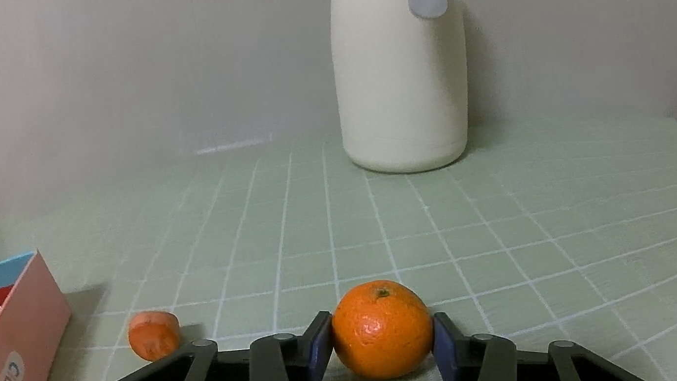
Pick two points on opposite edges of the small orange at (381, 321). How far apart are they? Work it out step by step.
Real span ≈ 3.9 cm
Opposite edges: (376, 280), (389, 379)
Span in pixels = √((389 - 376)² + (379 - 280)²) = 100 px
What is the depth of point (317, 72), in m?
0.401
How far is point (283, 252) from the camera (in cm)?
25.3
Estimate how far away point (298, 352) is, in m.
0.106
